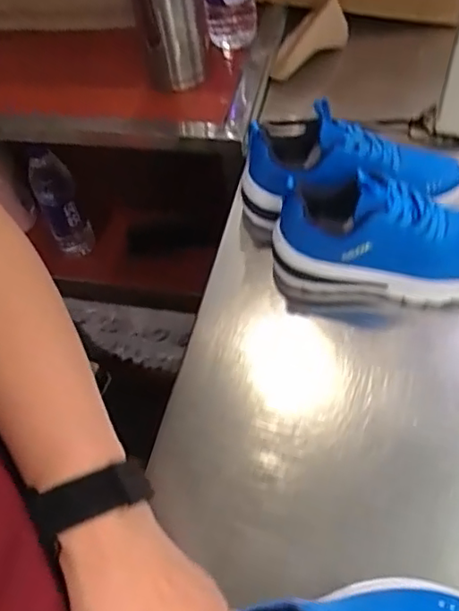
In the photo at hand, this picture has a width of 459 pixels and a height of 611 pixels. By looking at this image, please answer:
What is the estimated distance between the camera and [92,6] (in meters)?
0.826

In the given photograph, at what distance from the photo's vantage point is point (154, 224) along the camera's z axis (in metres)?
1.050

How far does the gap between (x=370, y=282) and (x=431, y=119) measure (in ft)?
0.878

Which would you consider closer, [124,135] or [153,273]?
[124,135]

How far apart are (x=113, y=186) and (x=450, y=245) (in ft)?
2.125

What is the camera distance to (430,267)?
0.545m

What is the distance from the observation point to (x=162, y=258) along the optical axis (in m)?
1.072

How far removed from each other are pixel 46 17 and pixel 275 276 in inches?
21.78

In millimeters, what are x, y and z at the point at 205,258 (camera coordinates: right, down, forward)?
(-43, -83, 1046)

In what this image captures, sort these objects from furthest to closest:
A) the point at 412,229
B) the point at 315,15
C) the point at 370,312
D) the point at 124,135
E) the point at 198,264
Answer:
the point at 198,264, the point at 315,15, the point at 124,135, the point at 370,312, the point at 412,229

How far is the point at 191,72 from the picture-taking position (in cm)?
75.2

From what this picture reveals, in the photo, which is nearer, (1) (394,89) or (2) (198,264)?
(1) (394,89)

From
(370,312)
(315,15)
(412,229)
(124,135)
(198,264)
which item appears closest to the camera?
(412,229)

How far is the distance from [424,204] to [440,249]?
44 mm

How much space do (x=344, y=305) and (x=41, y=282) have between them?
33.1cm

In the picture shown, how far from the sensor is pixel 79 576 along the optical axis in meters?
0.285

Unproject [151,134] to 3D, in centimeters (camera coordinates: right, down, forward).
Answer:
(-9.2, -20.3, 70.8)

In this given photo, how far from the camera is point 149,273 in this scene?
42.76 inches

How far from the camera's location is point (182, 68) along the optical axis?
732mm

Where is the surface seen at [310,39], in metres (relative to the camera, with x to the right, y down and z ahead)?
(0.110, -0.361, 0.819)

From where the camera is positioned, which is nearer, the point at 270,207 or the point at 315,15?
the point at 270,207

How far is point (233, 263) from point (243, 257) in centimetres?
1.2

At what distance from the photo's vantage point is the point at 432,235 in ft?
1.779
